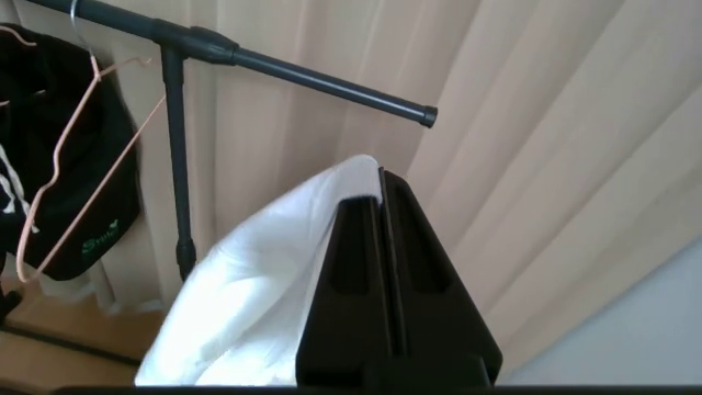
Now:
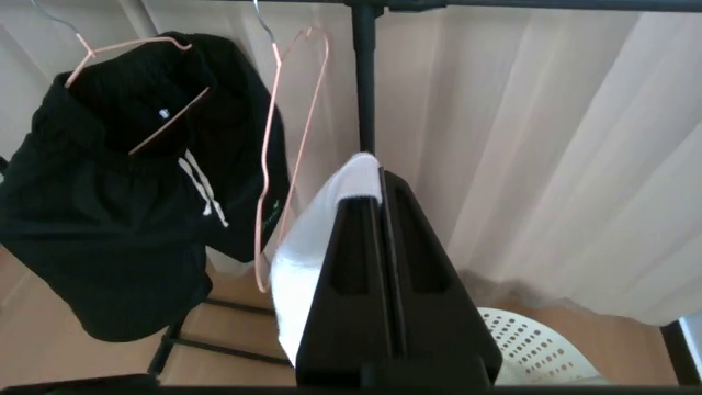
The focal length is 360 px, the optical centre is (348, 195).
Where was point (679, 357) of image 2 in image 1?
out of view
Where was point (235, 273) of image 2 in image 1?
[66, 298]
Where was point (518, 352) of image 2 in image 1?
out of view
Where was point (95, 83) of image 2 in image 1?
out of view
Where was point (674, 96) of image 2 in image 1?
[457, 188]
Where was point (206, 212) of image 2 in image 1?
[8, 210]
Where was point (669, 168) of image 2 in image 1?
[462, 248]
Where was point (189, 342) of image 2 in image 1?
out of view
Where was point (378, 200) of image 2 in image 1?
on the gripper
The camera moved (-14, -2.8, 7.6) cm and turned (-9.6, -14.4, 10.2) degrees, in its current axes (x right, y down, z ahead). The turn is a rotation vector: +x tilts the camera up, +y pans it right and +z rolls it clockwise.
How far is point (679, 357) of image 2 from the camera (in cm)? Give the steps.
In image 1: out of view, so can't triangulate
Depth ≈ 117.9 cm
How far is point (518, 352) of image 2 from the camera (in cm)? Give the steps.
In image 1: out of view, so can't triangulate
Depth ≈ 111.8 cm
